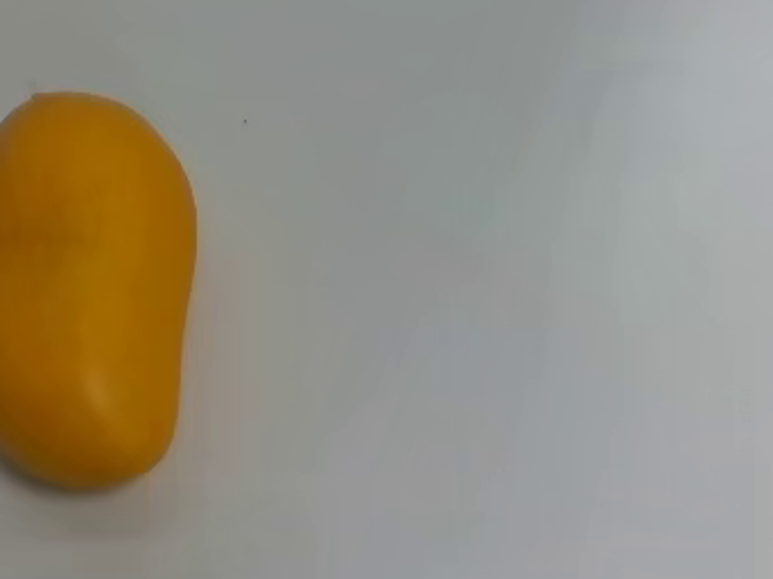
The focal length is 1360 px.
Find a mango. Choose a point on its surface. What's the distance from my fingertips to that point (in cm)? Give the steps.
Where the fingertips would meet: at (481, 505), depth ≈ 12.0 cm
Mango: at (73, 290), depth ≈ 36.4 cm
Ahead = object depth - fingertip depth = 36.4 - 12.0 = 24.4 cm
Right of the fingertips ≈ -9.9 cm
Down from the fingertips ≈ 0.5 cm
Straight-line distance = sqrt(ahead^2 + right^2 + down^2) = sqrt(24.4^2 + (-9.9)^2 + 0.5^2) = 26.3 cm
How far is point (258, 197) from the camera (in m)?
0.447
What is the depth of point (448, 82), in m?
0.480
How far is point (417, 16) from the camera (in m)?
0.500
